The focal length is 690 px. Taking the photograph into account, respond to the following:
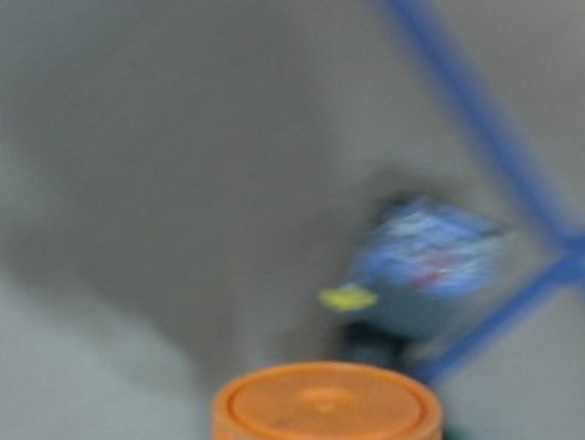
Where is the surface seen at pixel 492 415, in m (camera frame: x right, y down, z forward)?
(0.070, 0.069, 0.241)

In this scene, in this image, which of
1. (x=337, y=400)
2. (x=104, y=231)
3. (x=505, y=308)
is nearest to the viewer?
(x=337, y=400)

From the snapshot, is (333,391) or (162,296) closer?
(333,391)

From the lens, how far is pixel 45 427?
0.220m

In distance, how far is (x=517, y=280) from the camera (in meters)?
0.234

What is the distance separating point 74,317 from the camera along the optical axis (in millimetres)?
217

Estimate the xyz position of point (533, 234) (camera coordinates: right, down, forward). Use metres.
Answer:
(0.080, 0.005, 0.233)

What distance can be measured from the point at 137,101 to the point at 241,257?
0.058 meters

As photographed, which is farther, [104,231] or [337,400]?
[104,231]

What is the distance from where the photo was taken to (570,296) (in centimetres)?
23.8

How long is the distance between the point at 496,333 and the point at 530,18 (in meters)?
0.102

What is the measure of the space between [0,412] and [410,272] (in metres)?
0.142

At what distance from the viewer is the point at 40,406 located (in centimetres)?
21.9

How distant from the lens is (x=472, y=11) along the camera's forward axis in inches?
8.64

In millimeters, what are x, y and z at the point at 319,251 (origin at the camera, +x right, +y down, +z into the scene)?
(9, 10, 224)

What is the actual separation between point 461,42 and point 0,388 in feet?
0.601

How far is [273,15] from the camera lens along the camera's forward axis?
0.212 m

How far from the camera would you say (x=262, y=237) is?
221 mm

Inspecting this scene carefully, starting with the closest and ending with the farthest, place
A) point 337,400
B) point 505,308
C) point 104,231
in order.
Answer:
point 337,400 → point 104,231 → point 505,308

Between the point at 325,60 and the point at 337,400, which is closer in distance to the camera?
the point at 337,400

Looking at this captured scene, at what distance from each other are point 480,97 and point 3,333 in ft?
0.555

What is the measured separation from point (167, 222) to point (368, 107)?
0.073 m

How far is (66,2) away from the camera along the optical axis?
20.4cm
